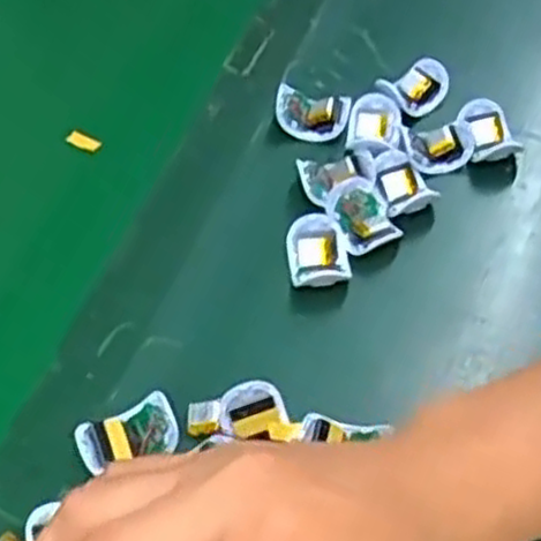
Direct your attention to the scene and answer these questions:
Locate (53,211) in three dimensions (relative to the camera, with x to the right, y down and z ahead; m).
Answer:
(-0.233, -0.064, 0.960)

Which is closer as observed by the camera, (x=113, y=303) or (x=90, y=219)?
(x=113, y=303)

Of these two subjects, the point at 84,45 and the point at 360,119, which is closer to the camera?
the point at 360,119

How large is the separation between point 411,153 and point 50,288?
0.61 m

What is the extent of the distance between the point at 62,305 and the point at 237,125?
0.54 metres

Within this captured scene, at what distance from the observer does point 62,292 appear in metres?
0.99

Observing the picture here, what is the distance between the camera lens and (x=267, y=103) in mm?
520

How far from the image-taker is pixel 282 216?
1.606 feet

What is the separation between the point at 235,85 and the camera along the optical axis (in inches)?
20.82

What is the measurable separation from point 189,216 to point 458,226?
155 millimetres

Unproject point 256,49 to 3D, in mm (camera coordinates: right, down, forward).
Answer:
(-8, -141, 547)

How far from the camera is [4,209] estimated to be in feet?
3.13

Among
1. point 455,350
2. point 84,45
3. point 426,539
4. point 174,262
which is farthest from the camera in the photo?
point 84,45

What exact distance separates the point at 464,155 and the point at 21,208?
60.4 cm

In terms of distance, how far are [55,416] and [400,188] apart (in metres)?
0.21

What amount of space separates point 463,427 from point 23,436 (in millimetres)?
210

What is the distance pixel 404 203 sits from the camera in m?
0.46

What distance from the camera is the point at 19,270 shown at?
3.220ft

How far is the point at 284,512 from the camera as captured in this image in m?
0.24

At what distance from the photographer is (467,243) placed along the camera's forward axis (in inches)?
18.10

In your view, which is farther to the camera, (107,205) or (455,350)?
(107,205)

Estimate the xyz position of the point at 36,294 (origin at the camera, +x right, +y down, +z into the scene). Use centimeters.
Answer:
(-25.8, 2.8, 98.5)

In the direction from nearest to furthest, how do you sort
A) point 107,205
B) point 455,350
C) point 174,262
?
point 455,350 < point 174,262 < point 107,205
